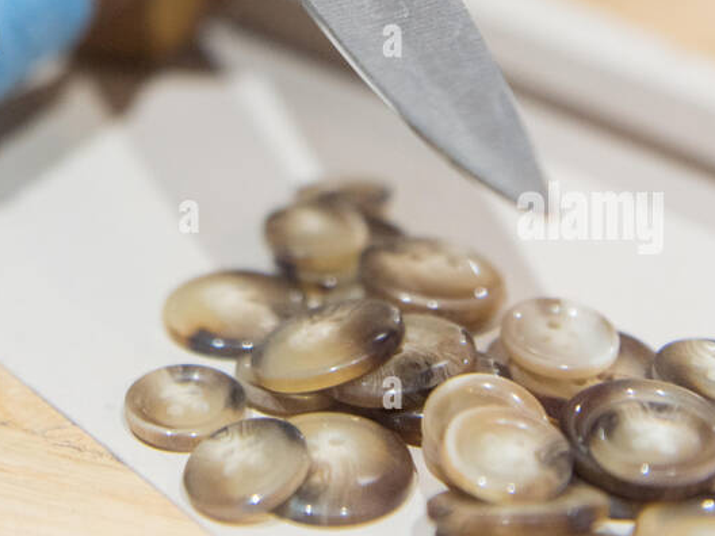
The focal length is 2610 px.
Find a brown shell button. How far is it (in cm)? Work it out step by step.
Pixel: (520, 515)
Edges: (432, 519), (604, 512)
Size in pixels = sqrt((604 - 432)^2 + (519 - 512)^2) = 172 px
Real size ≈ 2.0 cm
Depth = focal length * real size / size in pixels = 2610 * 2.0 / 172 = 30.3 cm
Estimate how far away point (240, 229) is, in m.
0.370
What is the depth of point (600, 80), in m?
0.387
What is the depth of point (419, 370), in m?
0.325
